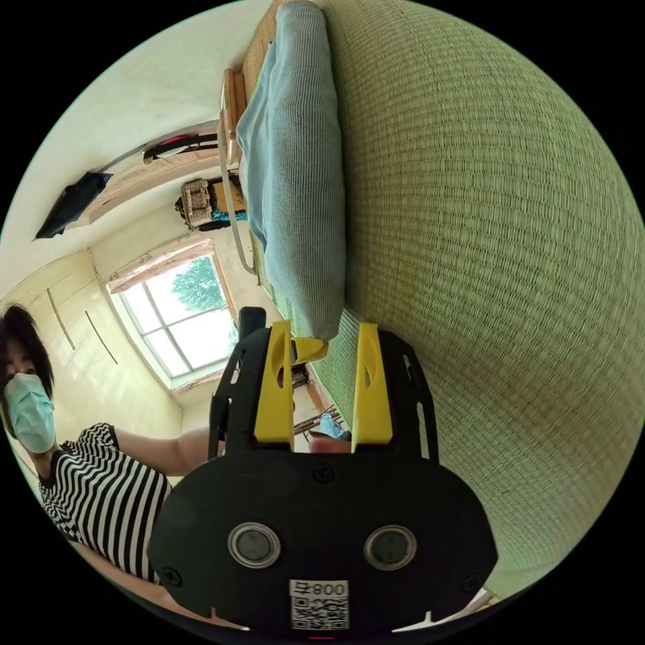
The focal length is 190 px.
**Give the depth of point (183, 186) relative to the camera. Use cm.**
151.1 centimeters

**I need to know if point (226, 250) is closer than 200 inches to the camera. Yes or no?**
Yes

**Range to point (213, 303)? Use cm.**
342.6 centimeters

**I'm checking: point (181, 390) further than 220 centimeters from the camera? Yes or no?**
Yes

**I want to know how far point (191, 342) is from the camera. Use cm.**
359.3 centimeters

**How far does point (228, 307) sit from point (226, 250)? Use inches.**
44.1 inches

